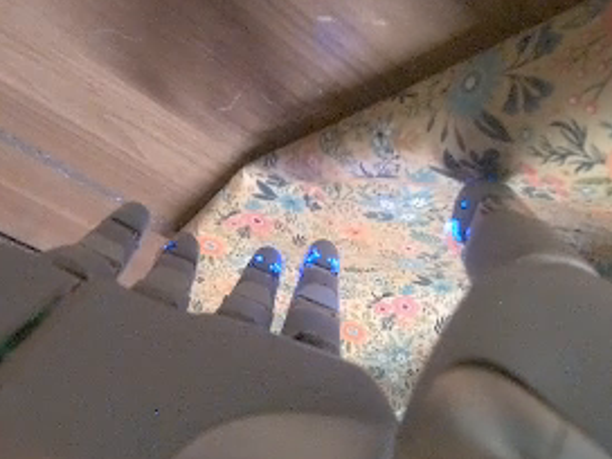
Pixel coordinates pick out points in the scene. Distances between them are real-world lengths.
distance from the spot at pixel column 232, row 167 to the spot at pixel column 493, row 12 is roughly 6.0 inches
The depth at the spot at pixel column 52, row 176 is 13.3 inches.
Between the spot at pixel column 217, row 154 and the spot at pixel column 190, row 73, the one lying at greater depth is the spot at pixel column 217, row 154.
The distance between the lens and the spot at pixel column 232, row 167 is 10.2 inches.
